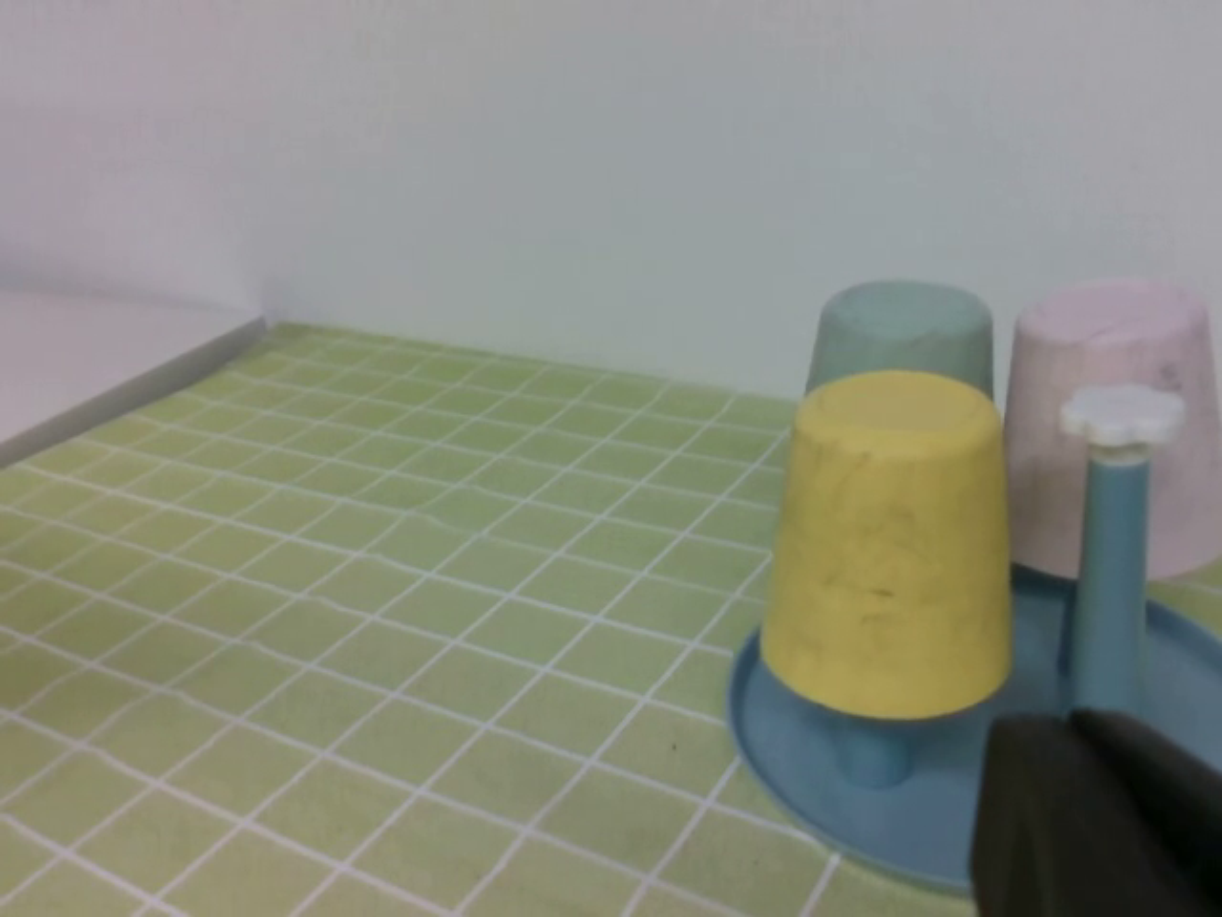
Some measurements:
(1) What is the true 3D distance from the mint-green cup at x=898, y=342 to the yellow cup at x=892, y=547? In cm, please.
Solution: 8.4
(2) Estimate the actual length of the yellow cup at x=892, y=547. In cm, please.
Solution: 10.2
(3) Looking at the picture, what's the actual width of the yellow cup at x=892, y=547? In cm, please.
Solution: 6.6
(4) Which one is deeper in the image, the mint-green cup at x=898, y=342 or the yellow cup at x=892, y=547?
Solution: mint-green cup
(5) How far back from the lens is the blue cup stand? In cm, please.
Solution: 38.3
